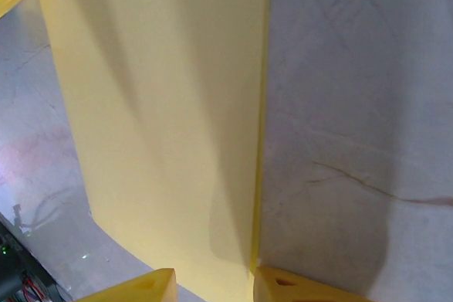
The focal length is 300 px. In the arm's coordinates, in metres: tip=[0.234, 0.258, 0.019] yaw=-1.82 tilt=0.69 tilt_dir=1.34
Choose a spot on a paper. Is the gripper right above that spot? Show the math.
Paper: pixel (160, 65)
Going straight down, the gripper lands at: (235, 264)
Gap right in the picture ≈ -0.024 m
Gap up in the picture ≈ 0.062 m
Picture right, in the arm's axes = (cos(yaw), sin(yaw)) = (cos(-1.82), sin(-1.82)) = (-0.247, -0.969)
Picture up, in the arm's axes = (-sin(yaw), cos(yaw)) = (0.969, -0.247)
Move = gap right * picture right + gap up * picture up = -0.024 * (-0.247, -0.969) + 0.062 * (0.969, -0.247) = (0.066, 0.008) m
New position = tip + move = (0.234, 0.258) + (0.066, 0.008) = (0.300, 0.266) m
Length of the move = sqrt(0.066^2 + 0.008^2) = 0.066 m
Lined up (within 0.02 m)? 0.066 >= 0.02, so no
